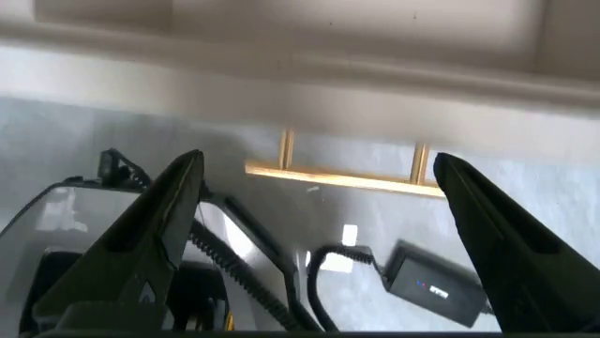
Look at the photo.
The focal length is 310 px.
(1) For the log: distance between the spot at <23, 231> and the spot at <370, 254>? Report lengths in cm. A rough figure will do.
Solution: about 61 cm
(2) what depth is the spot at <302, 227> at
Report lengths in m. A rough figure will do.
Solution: about 0.69 m
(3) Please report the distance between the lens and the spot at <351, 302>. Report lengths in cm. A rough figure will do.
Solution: about 70 cm
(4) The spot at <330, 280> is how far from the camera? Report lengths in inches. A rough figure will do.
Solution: about 27 in
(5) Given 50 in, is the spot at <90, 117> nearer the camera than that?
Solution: yes
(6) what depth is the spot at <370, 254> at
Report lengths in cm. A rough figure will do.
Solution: about 69 cm
